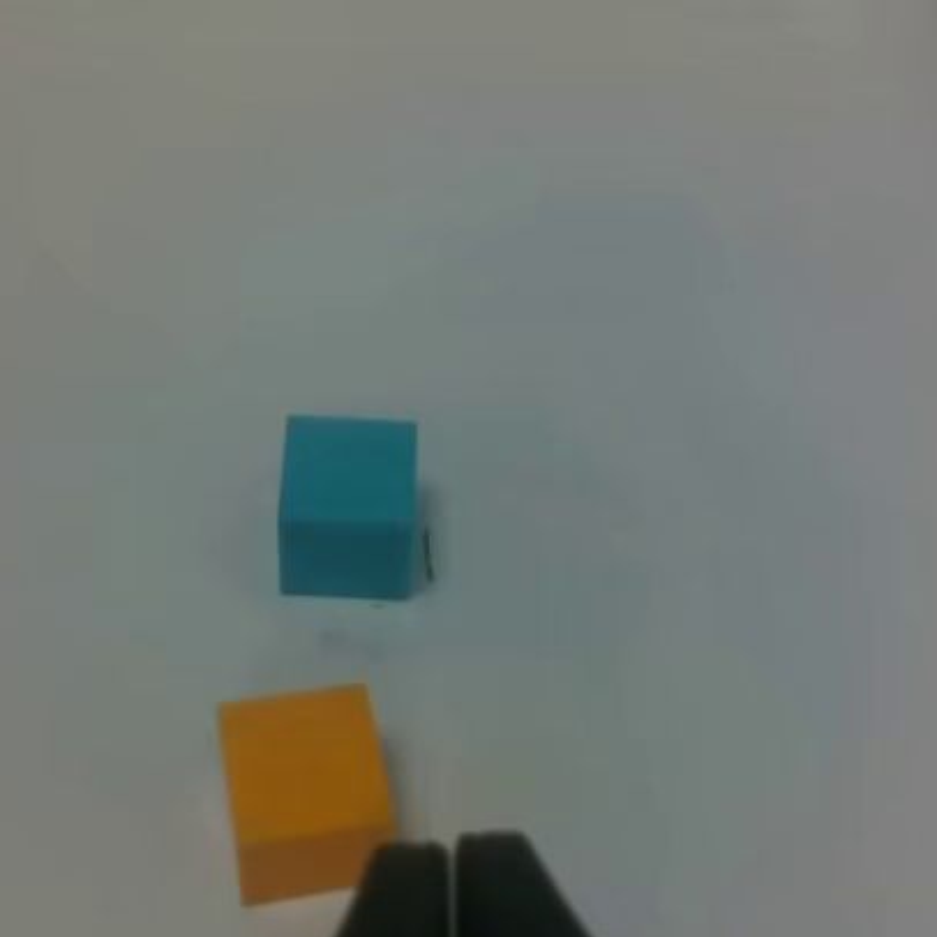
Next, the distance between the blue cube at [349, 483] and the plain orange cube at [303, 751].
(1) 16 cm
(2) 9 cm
2
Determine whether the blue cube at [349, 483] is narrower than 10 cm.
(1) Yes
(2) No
1
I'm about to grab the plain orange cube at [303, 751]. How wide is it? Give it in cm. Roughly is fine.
4 cm.
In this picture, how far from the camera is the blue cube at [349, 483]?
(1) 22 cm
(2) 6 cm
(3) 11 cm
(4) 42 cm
4
